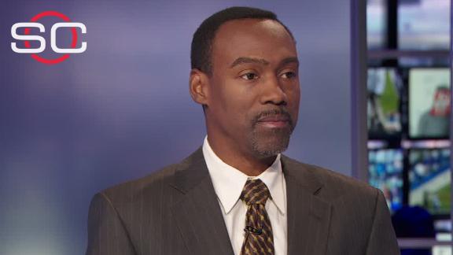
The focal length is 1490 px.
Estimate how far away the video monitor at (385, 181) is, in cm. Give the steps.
Endpoints: (391, 149), (391, 213)
Real span ≈ 40.4 cm
Span in the image = 213 − 149 = 64 px
Distance = focal length × real span / span in the image = 1490 × 40.4 / 64 = 940.6 cm
